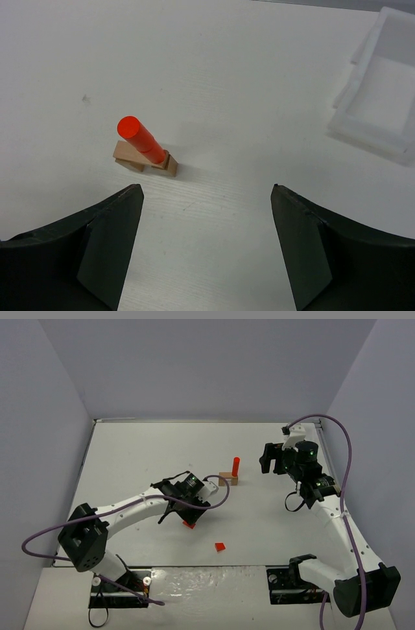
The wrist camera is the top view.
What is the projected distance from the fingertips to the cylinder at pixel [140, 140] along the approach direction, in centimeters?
About 10.5 cm.
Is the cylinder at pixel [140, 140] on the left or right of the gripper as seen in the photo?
Left.
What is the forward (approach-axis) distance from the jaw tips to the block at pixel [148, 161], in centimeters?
About 13.7 cm.
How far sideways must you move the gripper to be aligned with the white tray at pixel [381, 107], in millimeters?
Right: 274 mm.
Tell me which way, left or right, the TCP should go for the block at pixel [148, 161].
Left.
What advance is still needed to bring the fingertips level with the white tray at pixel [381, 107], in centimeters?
About 23.4 cm.
